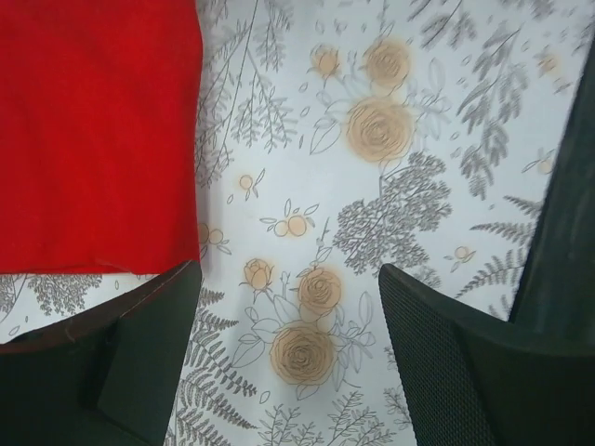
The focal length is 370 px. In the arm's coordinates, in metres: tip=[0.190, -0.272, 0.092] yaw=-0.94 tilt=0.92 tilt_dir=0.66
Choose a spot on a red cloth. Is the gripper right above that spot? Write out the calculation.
Red cloth: pixel (93, 130)
Spot straight below the gripper: (292, 260)
Gap right in the image ~ -0.119 m
Gap up in the image ~ 0.077 m
Image right, in the arm's axes = (cos(yaw), sin(yaw)) = (cos(-0.94), sin(-0.94)) = (0.590, -0.808)
Image up, in the arm's axes = (-sin(yaw), cos(yaw)) = (0.808, 0.590)
Move = gap right * image right + gap up * image up = -0.119 * (0.590, -0.808) + 0.077 * (0.808, 0.590) = (-0.008, 0.142) m
Target = tip + move = (0.190, -0.272) + (-0.008, 0.142) = (0.182, -0.130) m
Length of the move = sqrt((-0.008)**2 + 0.142**2) = 0.142 m
Lined up (within 0.02 m)? 0.142 >= 0.02, so no
